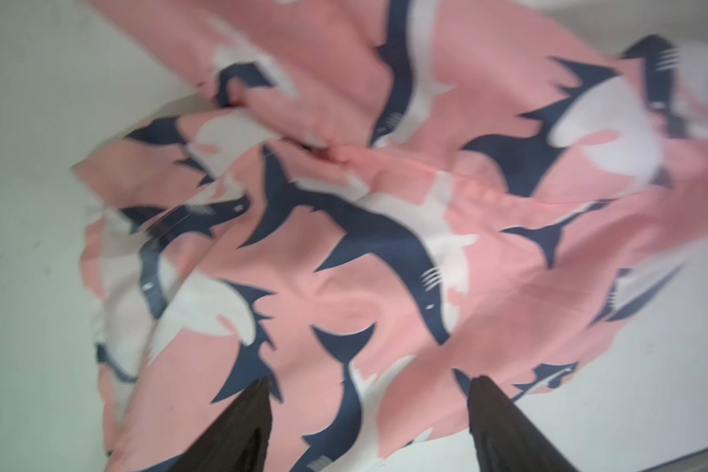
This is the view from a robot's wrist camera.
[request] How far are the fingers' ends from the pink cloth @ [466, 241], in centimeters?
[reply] The straight-line distance between the gripper tips and the pink cloth @ [466, 241] is 10.7 centimeters.
